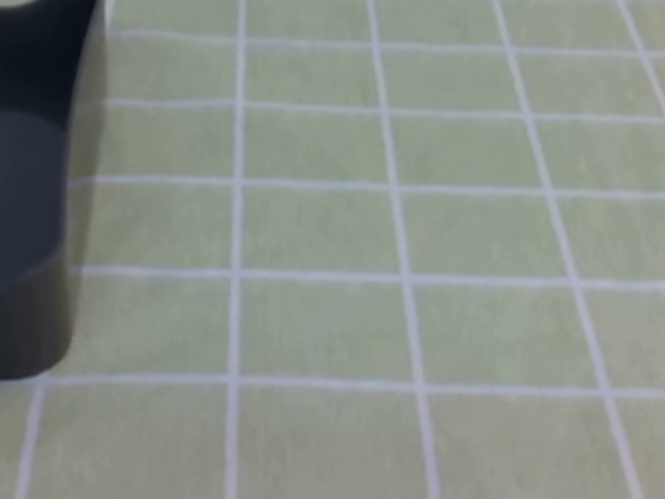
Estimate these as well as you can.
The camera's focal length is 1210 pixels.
Subtracting the depth of the spot at pixel column 433, row 331 from that of the spot at pixel column 107, row 89 gives 6.0 centimetres.
The spot at pixel column 397, row 487 is at a depth of 30.8 centimetres.
The distance from the spot at pixel column 477, row 489 to the spot at pixel column 571, row 7 is 23.3 centimetres.
The camera depth at the spot at pixel column 477, row 489 is 31.0 centimetres.
Looking through the camera, the spot at pixel column 485, row 359 is about 34.1 centimetres away.
Relative to the camera, the spot at pixel column 571, row 7 sits at a depth of 47.5 centimetres.
